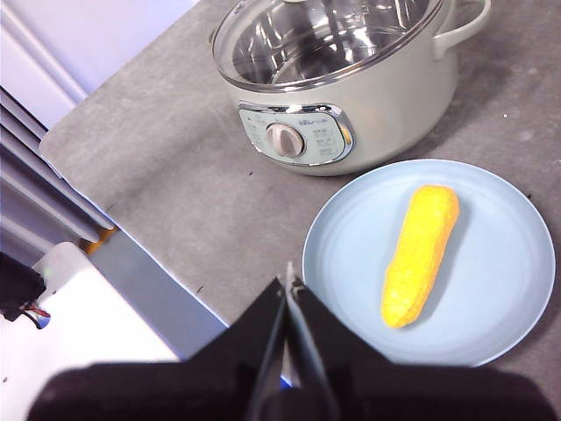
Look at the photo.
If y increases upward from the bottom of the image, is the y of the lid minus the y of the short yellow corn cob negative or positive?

Positive

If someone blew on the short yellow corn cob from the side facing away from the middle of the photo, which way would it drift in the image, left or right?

Left

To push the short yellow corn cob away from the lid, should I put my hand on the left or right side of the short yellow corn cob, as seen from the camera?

Left

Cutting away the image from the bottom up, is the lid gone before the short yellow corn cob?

No

